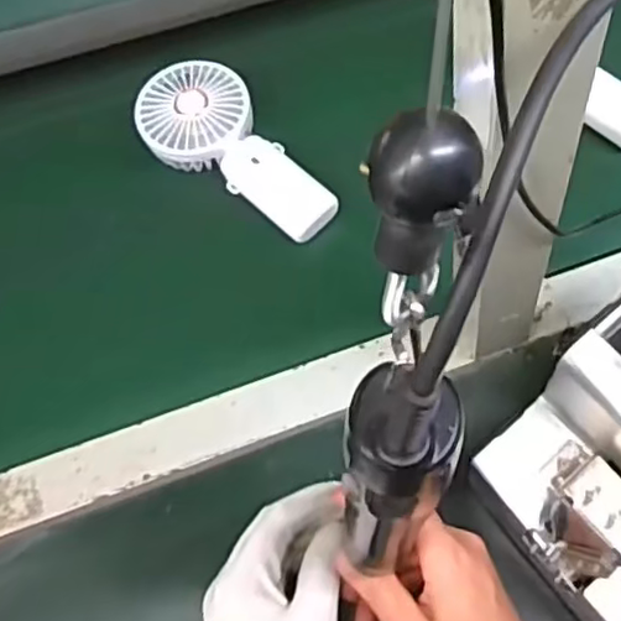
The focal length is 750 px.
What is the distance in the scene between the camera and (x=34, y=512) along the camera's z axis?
52.5 centimetres

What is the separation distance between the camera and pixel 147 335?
77.8 centimetres

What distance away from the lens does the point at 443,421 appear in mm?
241

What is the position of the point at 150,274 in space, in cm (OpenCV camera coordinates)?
(-15.1, -4.4, 77.4)

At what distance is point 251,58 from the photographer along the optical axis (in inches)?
28.10

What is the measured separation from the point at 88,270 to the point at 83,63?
7.78 inches

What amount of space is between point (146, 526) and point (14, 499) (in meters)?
0.087

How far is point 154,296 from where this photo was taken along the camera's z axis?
2.552 ft

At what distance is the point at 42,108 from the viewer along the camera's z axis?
0.737 meters

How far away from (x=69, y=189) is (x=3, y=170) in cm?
6.3

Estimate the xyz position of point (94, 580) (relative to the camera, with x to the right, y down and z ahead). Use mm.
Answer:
(-122, 153, 506)

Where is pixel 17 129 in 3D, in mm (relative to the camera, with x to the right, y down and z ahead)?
(-271, -179, 742)

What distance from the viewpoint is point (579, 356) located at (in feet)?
1.210

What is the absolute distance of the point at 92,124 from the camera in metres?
0.738

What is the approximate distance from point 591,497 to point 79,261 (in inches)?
21.62

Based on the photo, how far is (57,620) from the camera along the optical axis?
502 mm
